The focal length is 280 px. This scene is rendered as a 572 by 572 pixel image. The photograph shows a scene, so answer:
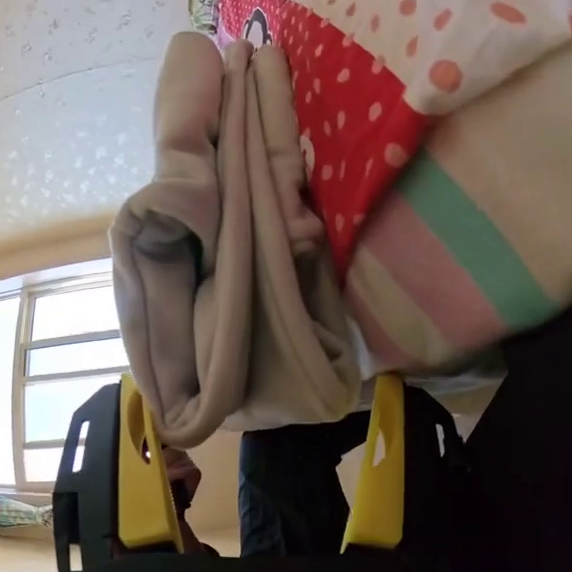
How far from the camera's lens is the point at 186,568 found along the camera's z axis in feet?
0.102

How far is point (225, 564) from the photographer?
1.30 inches

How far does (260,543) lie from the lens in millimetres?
326

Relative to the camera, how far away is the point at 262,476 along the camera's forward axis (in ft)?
1.426

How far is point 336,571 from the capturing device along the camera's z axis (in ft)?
0.108

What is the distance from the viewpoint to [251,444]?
0.508m
